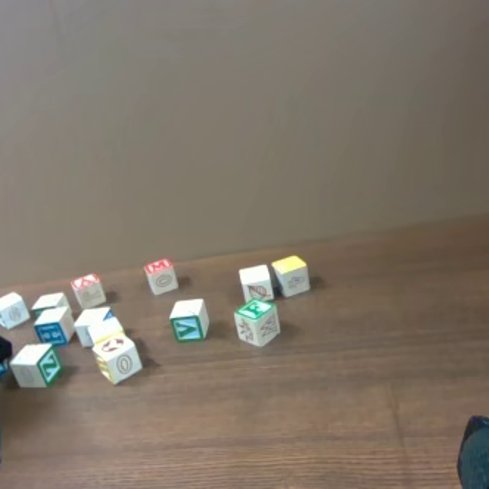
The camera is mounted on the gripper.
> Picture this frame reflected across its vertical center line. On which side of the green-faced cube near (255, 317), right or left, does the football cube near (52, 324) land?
Right
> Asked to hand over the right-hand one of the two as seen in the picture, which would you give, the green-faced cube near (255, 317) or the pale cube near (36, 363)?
The green-faced cube
